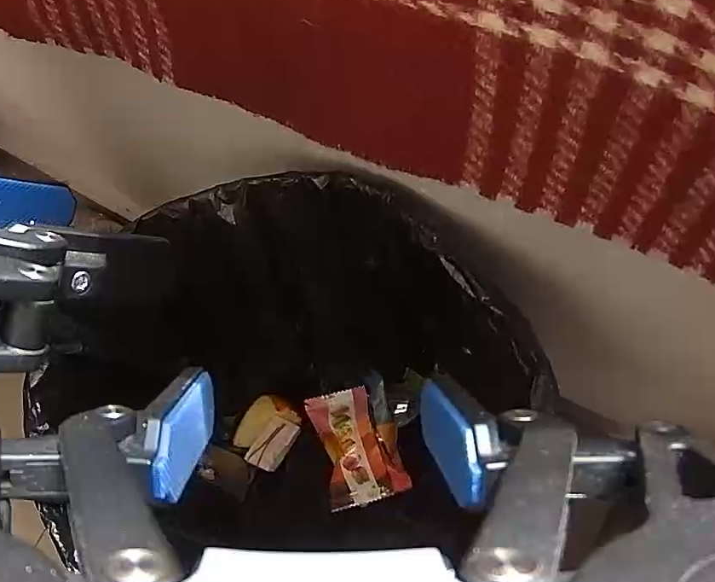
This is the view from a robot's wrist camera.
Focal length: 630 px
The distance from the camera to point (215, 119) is 15.4 in.
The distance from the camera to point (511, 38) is 5.6 in.
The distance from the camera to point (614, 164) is 6.5 in.
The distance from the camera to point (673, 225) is 6.8 in.
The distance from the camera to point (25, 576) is 2.0 in.
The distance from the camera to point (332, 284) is 15.8 in.
